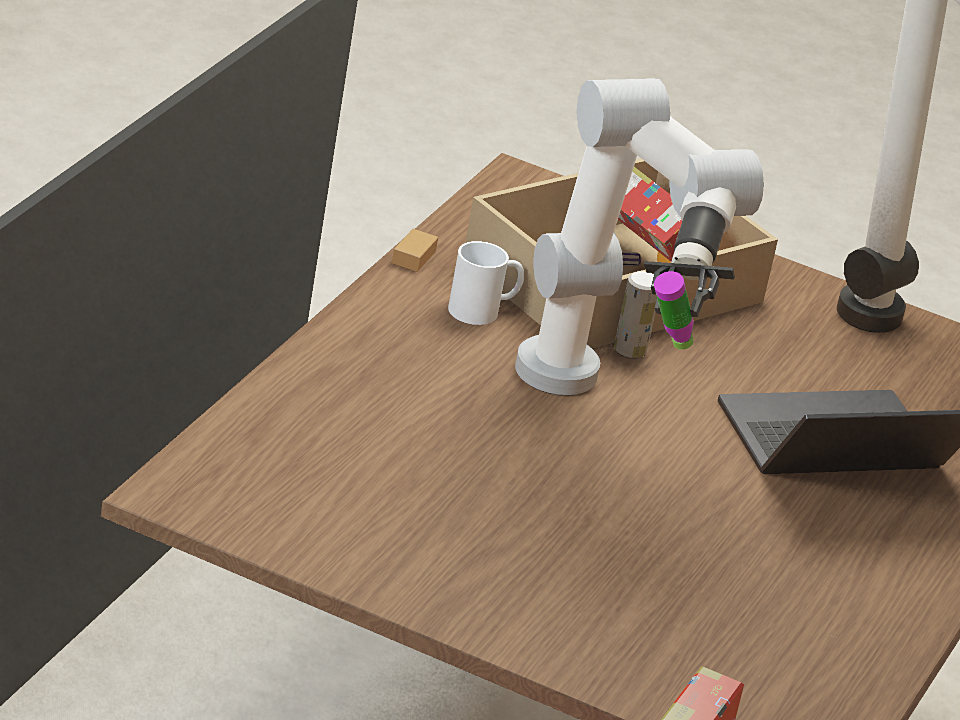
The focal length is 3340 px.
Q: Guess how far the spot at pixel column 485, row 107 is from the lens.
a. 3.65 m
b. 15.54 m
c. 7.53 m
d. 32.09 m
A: c. 7.53 m
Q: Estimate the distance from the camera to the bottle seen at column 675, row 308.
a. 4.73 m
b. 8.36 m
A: a. 4.73 m
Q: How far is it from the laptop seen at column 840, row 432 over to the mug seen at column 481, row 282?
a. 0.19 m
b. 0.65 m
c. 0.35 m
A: b. 0.65 m
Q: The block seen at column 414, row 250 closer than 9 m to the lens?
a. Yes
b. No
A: a. Yes
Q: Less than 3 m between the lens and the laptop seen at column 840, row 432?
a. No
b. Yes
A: a. No
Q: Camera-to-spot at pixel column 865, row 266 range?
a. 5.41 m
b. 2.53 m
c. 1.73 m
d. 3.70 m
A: a. 5.41 m
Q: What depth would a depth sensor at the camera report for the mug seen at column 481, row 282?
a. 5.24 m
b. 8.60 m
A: a. 5.24 m
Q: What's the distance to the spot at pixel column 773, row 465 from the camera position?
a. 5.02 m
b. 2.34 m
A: a. 5.02 m
